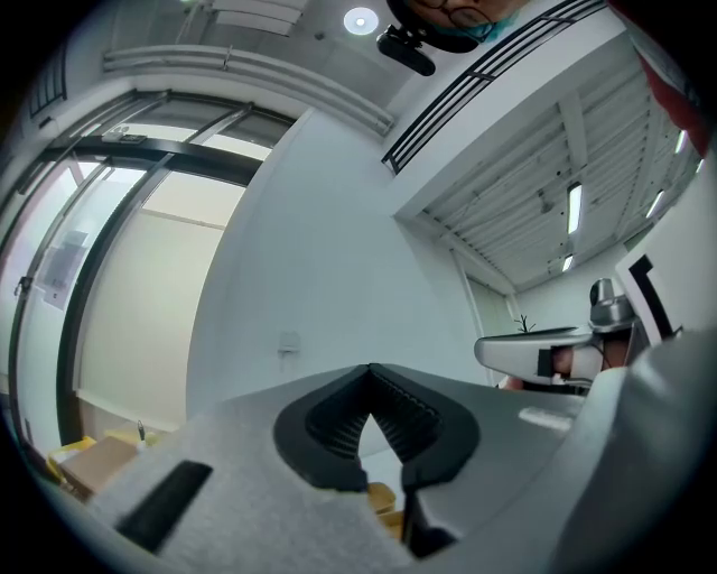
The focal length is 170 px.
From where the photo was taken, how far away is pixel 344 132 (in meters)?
1.835

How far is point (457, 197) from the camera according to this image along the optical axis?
155.5 centimetres

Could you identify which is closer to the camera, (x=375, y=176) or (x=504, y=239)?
(x=375, y=176)

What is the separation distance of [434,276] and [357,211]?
0.879 metres

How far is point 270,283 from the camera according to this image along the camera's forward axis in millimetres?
664

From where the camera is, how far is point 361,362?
2.466 feet

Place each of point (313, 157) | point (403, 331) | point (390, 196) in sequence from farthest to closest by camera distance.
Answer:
point (390, 196)
point (313, 157)
point (403, 331)

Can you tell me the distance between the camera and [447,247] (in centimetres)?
199.3

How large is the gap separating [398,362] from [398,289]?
0.462 meters

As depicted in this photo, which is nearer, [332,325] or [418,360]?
[332,325]

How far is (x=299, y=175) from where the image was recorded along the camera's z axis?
1015 millimetres

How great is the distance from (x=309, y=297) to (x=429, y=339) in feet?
2.764

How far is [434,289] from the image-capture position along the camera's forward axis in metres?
1.374

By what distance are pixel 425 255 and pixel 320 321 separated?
3.944ft

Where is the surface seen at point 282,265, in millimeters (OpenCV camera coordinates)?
(-358, -86, 726)

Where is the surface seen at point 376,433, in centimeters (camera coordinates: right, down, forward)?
(6.9, 66.2, 60.1)

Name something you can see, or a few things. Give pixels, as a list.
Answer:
- round ceiling light (362, 20)

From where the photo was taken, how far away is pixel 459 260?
200.3 centimetres
